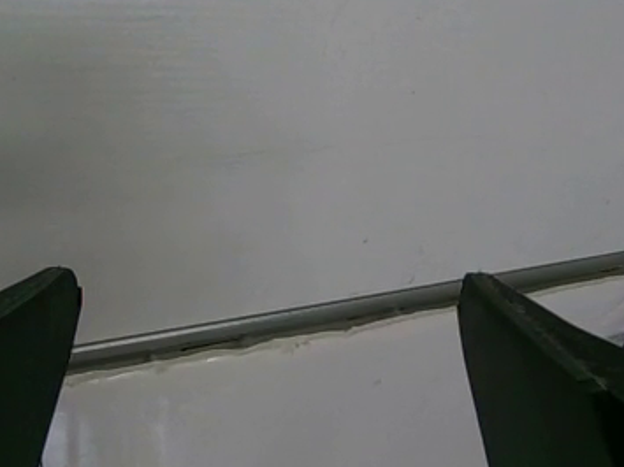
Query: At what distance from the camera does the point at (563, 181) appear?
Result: Approx. 40.7 centimeters.
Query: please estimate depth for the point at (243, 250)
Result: Approx. 33.6 centimeters.
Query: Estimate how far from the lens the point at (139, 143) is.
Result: Approx. 28.6 centimeters.
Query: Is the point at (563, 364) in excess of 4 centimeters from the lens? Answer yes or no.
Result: Yes.
